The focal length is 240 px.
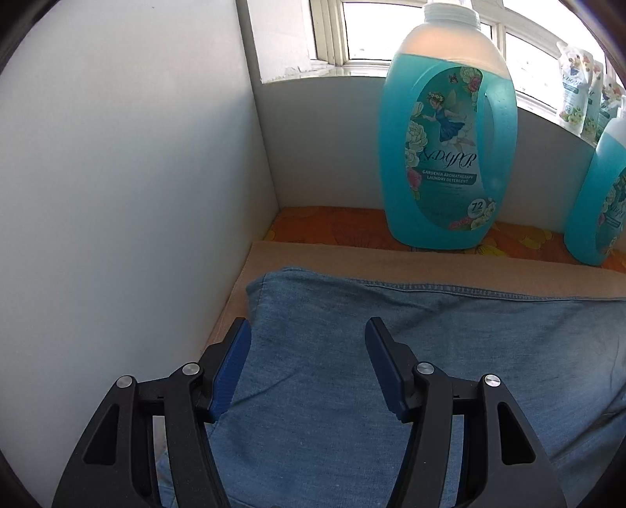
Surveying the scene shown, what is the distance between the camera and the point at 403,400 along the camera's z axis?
0.209 feet

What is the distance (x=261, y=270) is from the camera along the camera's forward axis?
0.906 ft

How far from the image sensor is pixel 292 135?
0.295 meters

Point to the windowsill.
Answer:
(536,109)

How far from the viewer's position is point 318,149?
0.299 meters

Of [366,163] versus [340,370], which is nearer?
[340,370]

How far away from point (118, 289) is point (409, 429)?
23.2 centimetres

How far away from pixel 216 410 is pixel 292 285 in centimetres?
14.4

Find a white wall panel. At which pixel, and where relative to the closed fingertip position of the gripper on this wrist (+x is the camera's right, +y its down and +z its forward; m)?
[137,195], offset (-0.132, -0.085, 0.017)

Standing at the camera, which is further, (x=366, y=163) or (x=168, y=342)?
(x=366, y=163)

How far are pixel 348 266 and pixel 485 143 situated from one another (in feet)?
0.636

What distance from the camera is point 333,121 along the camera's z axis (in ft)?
0.869

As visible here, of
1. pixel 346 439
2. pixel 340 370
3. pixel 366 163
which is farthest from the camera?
pixel 366 163

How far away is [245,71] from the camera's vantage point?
23.6 cm

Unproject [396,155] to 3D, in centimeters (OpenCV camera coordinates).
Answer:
(8.1, -9.8, 19.8)

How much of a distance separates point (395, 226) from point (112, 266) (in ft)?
0.903

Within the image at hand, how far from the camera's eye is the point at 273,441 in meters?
0.132

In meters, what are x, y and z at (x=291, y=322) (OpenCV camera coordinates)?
(-0.014, 0.049, 0.185)

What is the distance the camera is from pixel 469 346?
159 mm
